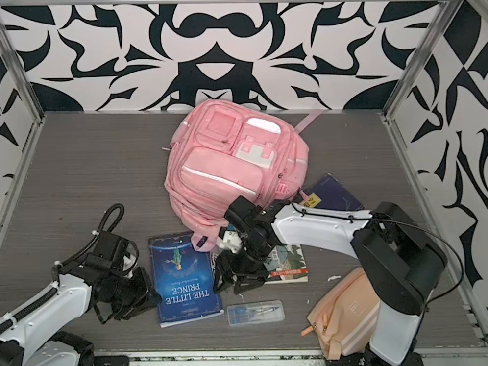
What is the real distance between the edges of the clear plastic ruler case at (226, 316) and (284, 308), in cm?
13.1
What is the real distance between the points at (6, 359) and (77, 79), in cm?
90.7
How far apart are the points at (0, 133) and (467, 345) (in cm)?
128.3
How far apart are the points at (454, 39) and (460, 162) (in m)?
0.34
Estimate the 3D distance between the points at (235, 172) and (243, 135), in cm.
13.9
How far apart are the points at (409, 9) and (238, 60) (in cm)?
48.0
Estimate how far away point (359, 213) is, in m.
0.55
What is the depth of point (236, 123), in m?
1.14
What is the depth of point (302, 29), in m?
1.07
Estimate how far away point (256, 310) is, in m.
0.83
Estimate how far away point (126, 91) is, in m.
1.23
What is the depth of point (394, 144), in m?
1.20
